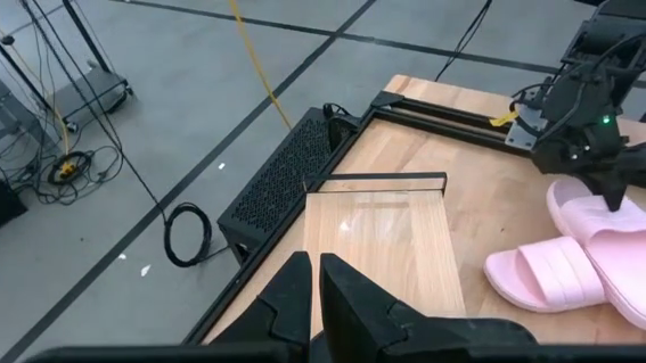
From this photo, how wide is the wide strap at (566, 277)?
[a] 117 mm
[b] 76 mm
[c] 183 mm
[b] 76 mm
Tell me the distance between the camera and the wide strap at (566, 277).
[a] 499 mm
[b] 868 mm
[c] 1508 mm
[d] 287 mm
[a] 499 mm
